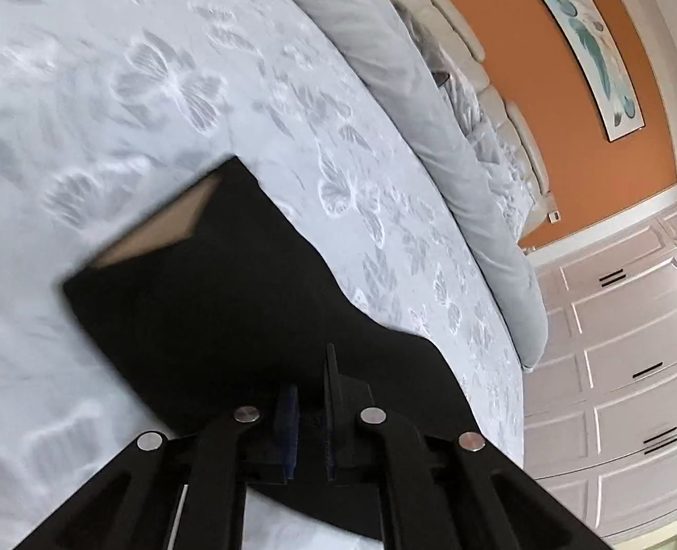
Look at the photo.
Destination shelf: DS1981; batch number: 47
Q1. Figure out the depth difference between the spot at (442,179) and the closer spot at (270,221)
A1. approximately 58.1 centimetres

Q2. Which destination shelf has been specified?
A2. DS1981

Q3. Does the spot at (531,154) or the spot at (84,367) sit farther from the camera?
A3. the spot at (531,154)

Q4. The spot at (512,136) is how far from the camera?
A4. approximately 150.4 centimetres

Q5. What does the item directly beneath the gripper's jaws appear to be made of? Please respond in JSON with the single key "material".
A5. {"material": "fabric"}

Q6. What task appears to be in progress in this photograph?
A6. Handling or folding a garment

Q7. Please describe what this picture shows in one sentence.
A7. A two-jawed gripper is positioned over a black cloth item, apparently a garment, on a bed with a pale butterfly-patterned sheet, in a room with an orange wall and light-coloured cabinets.

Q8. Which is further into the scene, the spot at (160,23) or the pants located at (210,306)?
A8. the spot at (160,23)

